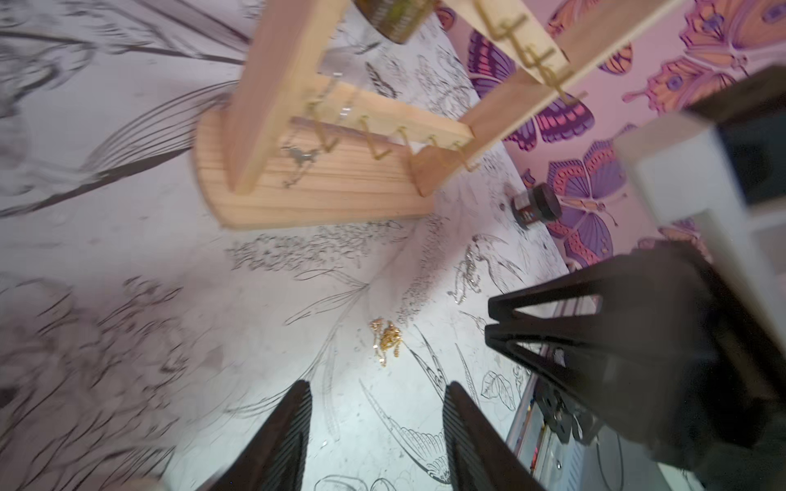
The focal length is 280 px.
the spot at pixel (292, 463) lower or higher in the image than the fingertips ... lower
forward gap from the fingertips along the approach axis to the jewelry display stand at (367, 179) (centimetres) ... 22
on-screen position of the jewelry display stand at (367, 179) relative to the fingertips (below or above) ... above
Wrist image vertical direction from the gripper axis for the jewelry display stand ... up
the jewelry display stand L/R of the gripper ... left
